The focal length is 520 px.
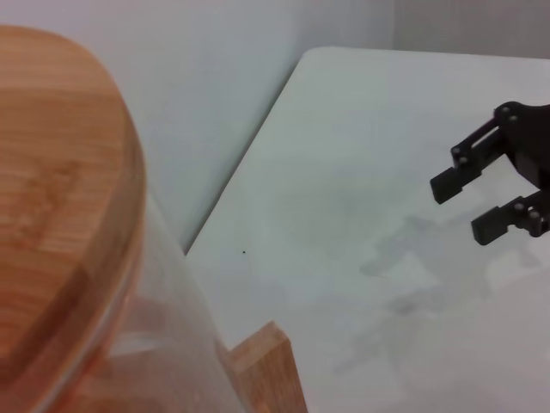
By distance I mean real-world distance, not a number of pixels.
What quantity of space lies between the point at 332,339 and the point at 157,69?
0.833 feet

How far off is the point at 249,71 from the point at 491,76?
0.269 metres

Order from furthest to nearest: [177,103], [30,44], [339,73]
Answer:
1. [339,73]
2. [177,103]
3. [30,44]

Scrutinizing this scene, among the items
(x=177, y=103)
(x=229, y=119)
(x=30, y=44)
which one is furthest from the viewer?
(x=229, y=119)

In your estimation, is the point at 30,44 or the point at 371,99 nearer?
the point at 30,44

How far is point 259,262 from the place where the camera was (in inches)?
18.39

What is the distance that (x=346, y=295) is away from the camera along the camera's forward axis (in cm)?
43.1

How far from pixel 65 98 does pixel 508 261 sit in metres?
0.394

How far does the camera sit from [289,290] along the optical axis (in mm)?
443

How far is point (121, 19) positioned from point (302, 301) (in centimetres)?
25.6

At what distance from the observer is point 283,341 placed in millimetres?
266

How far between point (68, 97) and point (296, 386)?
0.223 meters

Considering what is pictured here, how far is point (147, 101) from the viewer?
0.413 meters

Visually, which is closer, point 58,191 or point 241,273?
point 58,191

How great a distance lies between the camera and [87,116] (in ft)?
0.396

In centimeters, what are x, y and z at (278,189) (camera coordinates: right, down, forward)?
(1.0, -2.0, 52.4)

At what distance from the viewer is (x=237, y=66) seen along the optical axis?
54.0 centimetres

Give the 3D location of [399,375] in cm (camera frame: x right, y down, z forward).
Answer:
(9.4, 11.9, 37.9)

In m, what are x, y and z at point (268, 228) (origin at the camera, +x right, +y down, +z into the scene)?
(0.000, 0.017, 0.492)

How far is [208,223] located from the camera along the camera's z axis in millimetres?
508

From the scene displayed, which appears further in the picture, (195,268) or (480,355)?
(195,268)

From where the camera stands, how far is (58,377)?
94 millimetres

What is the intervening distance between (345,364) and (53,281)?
33.1cm
